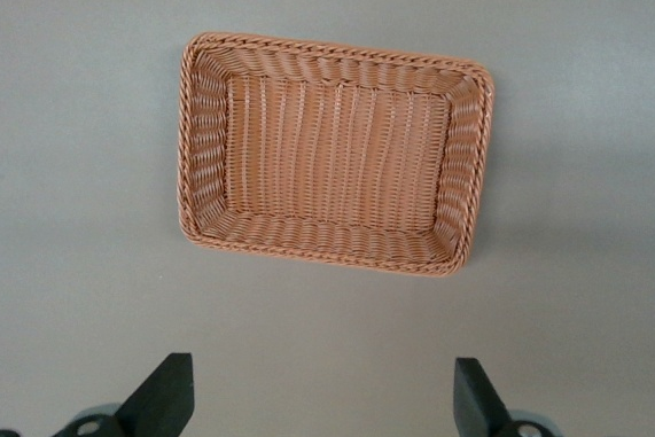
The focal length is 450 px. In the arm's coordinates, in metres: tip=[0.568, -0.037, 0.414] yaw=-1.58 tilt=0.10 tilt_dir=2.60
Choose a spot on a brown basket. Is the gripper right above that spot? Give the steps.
Brown basket: pixel (336, 153)
Going straight down, the gripper lands at: (361, 205)
Error right in the picture ~ -0.031 m
Error up in the picture ~ 0.067 m
Picture right, in the arm's axes = (cos(yaw), sin(yaw)) = (cos(-1.58), sin(-1.58)) = (-0.009, -1.000)
Picture up, in the arm's axes = (-sin(yaw), cos(yaw)) = (1.000, -0.009)
Move = error right * picture right + error up * picture up = -0.031 * (-0.009, -1.000) + 0.067 * (1.000, -0.009) = (0.067, 0.030) m
Goal = tip + move = (0.568, -0.037) + (0.067, 0.030) = (0.635, -0.007) m
Distance to move = sqrt(0.067**2 + 0.030**2) = 0.073 m
Lined up (within 0.02 m)? 0.073 >= 0.02, so no
